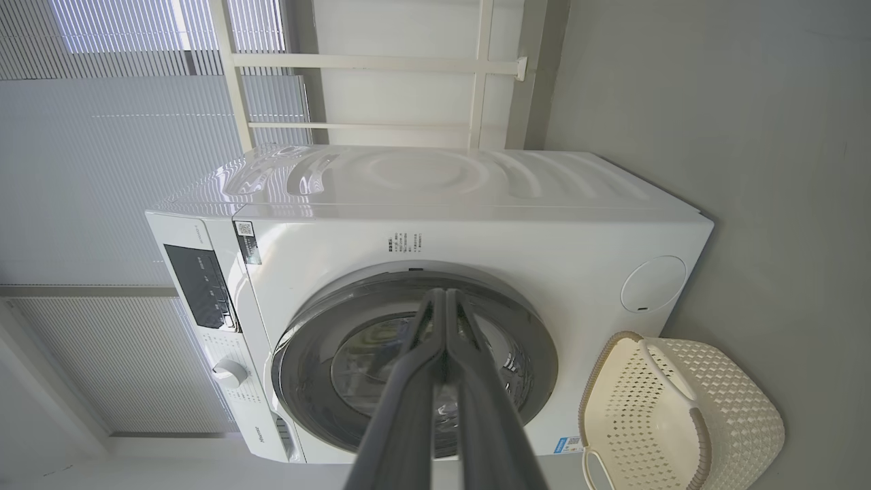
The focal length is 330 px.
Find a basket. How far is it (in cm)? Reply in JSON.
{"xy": [678, 420], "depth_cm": 55.7}
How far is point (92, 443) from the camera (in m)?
1.707
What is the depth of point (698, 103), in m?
0.500
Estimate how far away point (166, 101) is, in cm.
105.0
